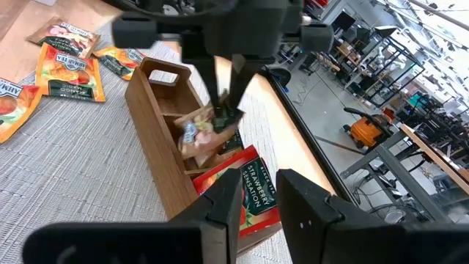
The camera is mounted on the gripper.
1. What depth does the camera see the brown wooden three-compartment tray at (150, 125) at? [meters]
0.263
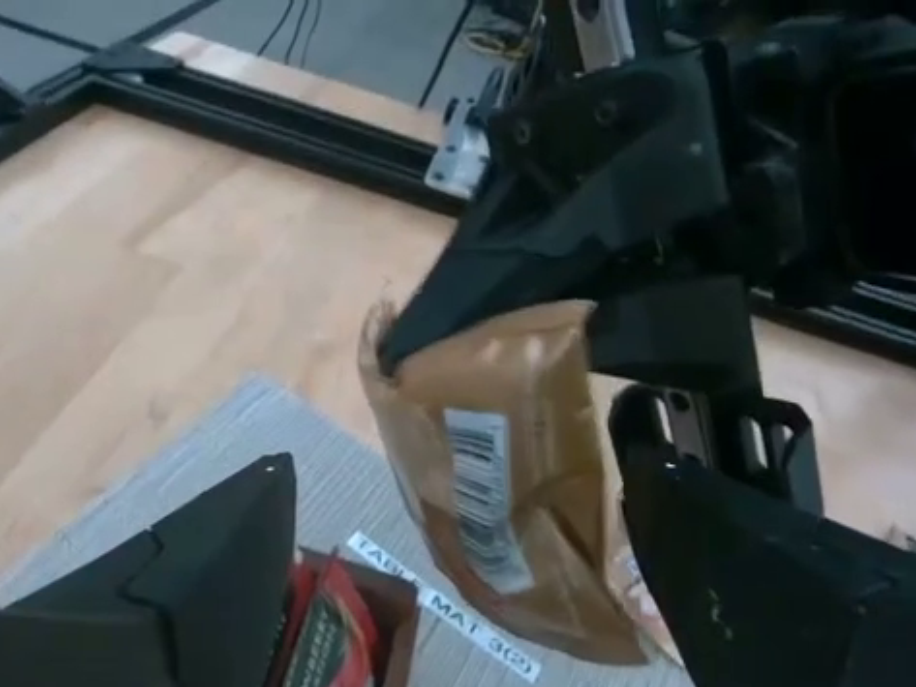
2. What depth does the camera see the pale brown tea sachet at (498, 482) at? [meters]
0.112
